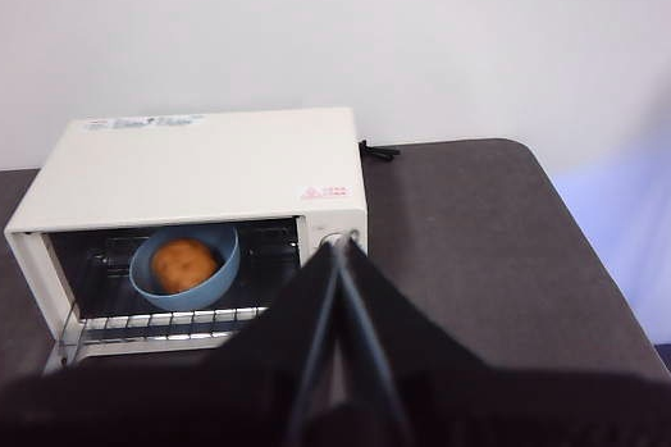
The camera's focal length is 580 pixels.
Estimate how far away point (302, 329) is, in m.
0.088
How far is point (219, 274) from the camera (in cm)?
63.2
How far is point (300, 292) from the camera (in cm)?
10.2
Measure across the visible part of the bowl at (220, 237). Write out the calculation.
Real span ≈ 11.4 cm
Opposite edges: (129, 267), (237, 267)
Span in pixels = 237 - 129 = 108 px
